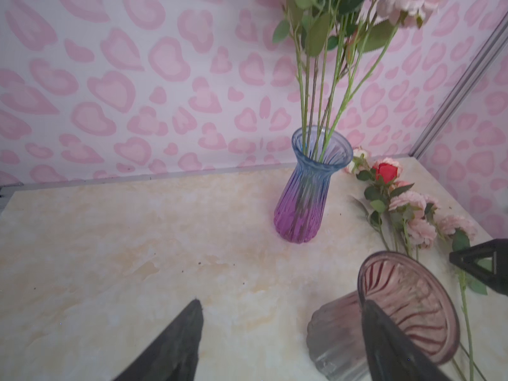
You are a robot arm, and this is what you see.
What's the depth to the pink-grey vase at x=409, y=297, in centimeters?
roughly 23.7 centimeters

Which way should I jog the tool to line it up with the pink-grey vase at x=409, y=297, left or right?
right

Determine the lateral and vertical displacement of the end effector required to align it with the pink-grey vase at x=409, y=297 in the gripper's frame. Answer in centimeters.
right: 14.6 centimeters and down: 11.8 centimeters

